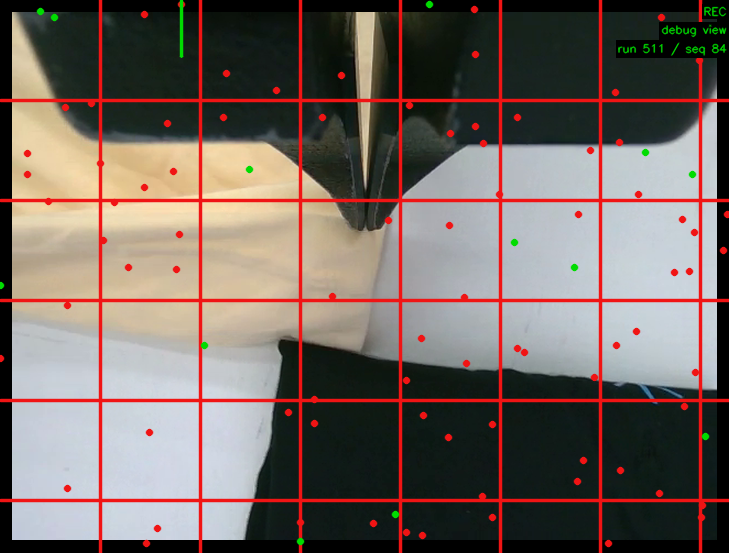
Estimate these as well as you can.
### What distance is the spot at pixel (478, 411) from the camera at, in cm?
24.4

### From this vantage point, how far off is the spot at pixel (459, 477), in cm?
24.7

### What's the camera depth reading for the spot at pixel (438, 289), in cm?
25.1

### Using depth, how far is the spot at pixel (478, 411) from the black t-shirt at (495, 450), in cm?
2.5

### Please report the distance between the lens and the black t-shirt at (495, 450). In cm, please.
24.6

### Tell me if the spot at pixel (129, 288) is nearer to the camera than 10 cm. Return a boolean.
false

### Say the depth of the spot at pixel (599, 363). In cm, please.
25.9

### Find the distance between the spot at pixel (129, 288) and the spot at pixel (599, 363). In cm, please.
27.5

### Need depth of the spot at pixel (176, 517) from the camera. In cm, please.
25.2

